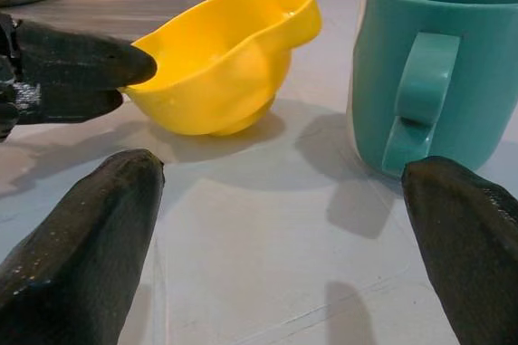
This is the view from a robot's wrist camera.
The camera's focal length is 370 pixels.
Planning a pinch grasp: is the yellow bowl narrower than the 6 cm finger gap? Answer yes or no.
No

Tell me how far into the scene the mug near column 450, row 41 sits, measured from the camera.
12.9 cm

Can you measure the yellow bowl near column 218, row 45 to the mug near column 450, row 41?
16.4 cm

